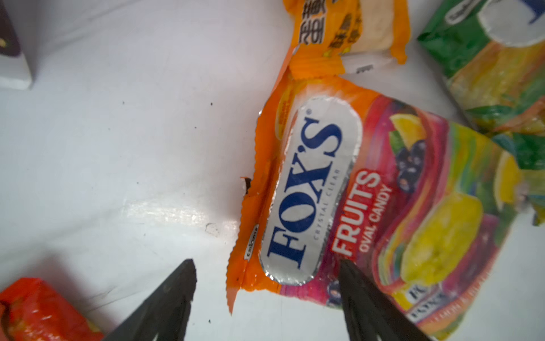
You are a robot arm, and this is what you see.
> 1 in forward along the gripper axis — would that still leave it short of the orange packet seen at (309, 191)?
No
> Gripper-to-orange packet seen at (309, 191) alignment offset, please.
Right by 0.9 in, then up by 1.3 in
